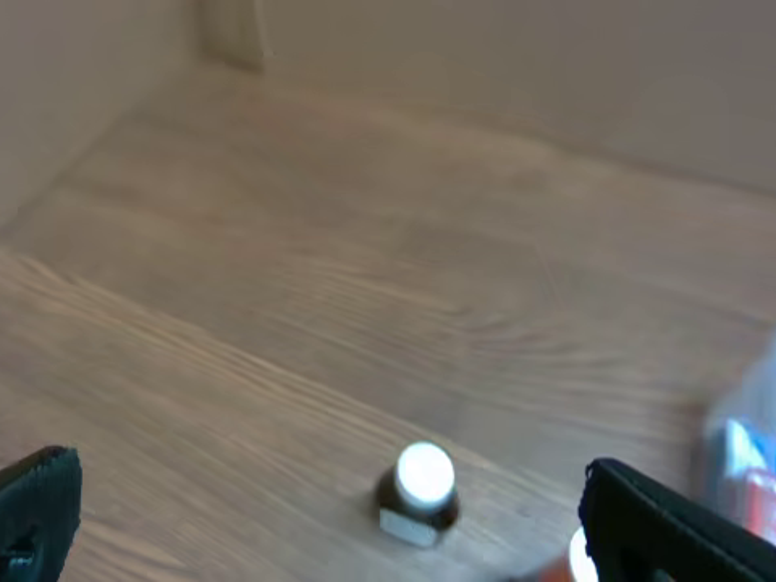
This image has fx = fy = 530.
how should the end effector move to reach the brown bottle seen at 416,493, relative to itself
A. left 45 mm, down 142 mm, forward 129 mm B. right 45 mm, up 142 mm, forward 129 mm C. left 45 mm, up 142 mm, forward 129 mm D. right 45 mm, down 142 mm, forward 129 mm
D.
